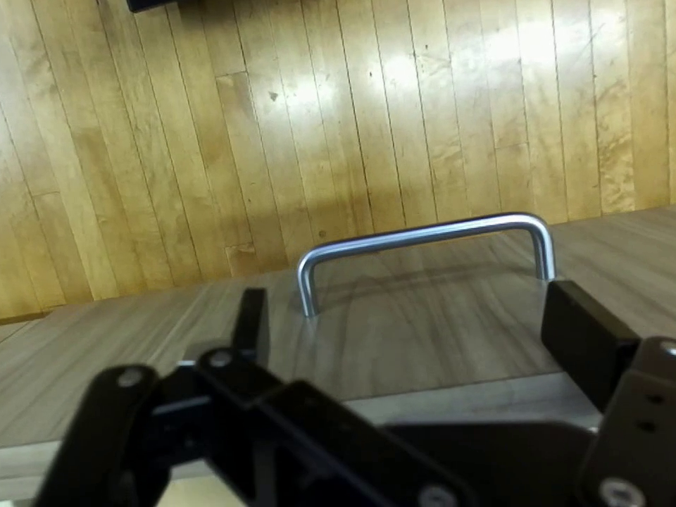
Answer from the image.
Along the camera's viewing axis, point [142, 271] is 0.997 meters out.
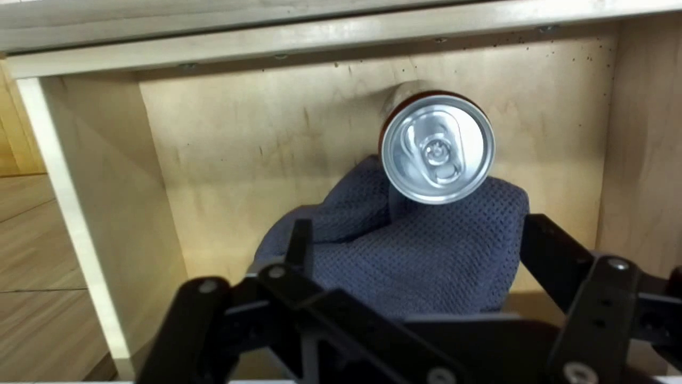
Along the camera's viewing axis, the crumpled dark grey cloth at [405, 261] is 0.272 meters out.
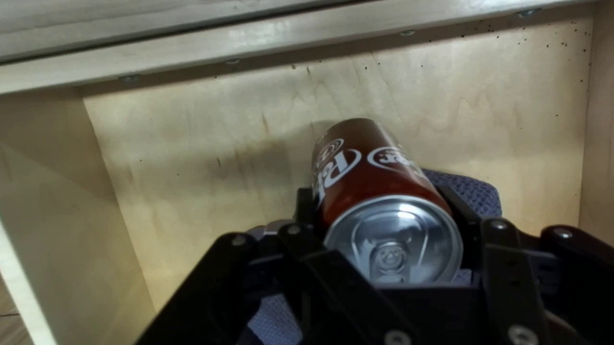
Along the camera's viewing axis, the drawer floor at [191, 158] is 0.263 meters out.
